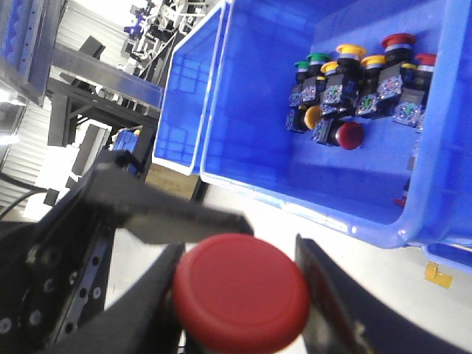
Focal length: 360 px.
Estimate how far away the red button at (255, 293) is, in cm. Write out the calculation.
Actual span ≈ 3.5 cm
Edges: (172, 293), (308, 293)
Apparent span = 308 - 172 = 136 px
Distance = focal length × actual span / apparent span = 360 × 3.5 / 136 = 9.3 cm
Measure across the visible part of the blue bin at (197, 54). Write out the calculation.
Actual span ≈ 31.2 cm
Edges: (174, 169), (203, 20)
Apparent span = √((203 - 174)² + (169 - 20)²) = 152 px
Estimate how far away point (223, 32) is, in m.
0.602
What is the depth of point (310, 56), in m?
0.577
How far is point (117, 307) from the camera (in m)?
0.079
